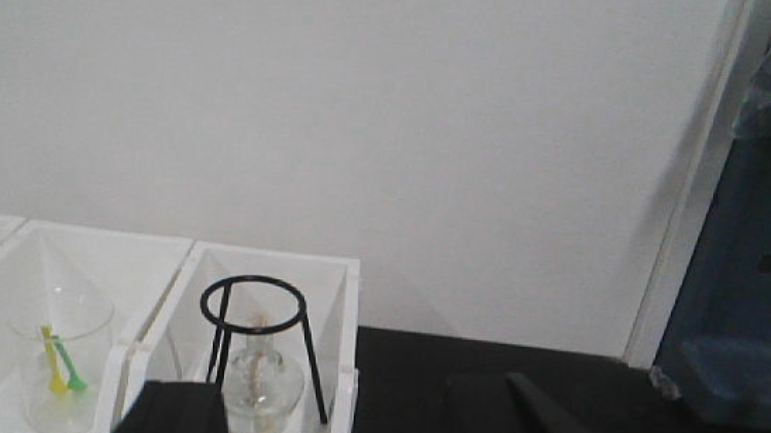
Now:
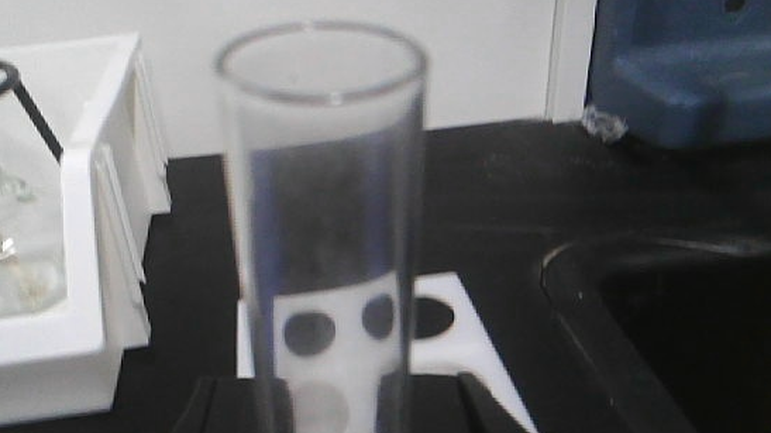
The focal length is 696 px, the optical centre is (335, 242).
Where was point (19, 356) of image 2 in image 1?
out of view
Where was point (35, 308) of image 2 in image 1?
out of view
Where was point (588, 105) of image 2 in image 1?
[656, 364]
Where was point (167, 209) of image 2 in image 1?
hidden
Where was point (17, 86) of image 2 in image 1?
[303, 317]
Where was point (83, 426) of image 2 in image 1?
out of view
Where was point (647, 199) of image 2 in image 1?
out of view
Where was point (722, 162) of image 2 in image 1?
out of view
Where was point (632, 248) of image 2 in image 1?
out of view
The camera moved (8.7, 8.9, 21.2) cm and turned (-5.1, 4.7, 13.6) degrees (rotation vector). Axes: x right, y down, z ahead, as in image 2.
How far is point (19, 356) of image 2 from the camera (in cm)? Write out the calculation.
Match in image 1: out of view, so can't triangulate
Depth ≈ 26.4 cm
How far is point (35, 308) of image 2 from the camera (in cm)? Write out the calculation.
Match in image 1: out of view, so can't triangulate
Depth ≈ 36.7 cm
